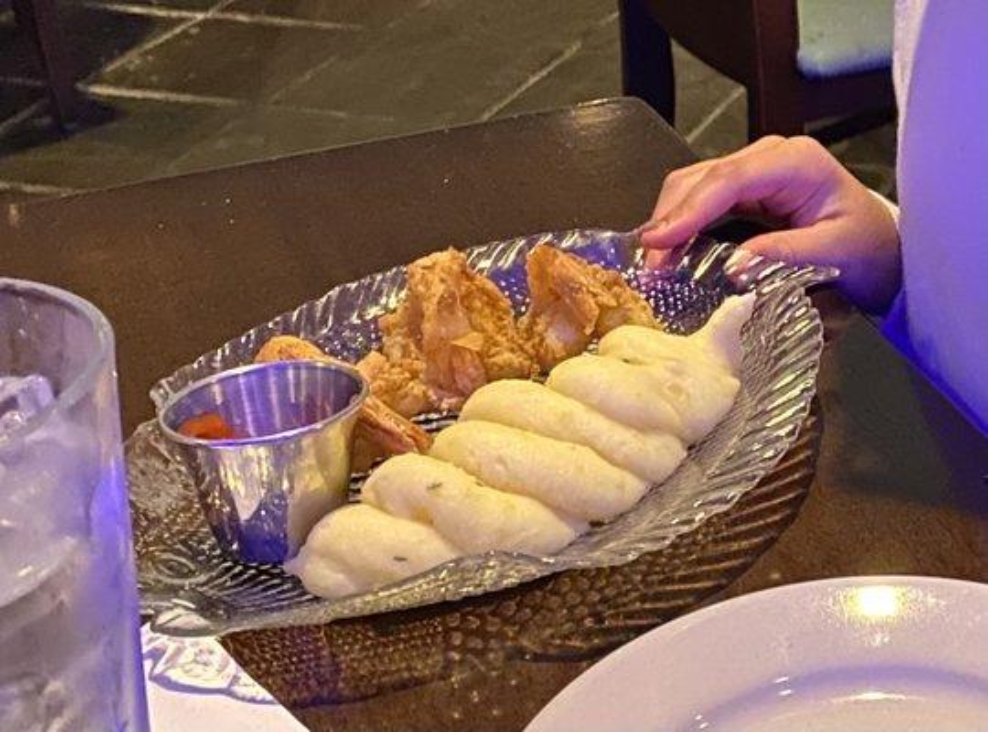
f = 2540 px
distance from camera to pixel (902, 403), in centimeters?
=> It's 83.6 centimeters away.
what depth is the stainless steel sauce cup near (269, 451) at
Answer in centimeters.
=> Around 77.5 centimeters.
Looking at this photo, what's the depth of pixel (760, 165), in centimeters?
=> About 95.0 centimeters from the camera.
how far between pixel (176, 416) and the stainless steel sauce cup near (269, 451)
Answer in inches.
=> I'd say 1.8 inches.
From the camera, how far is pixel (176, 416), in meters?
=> The depth is 0.807 meters.
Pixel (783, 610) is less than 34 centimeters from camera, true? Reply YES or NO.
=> NO
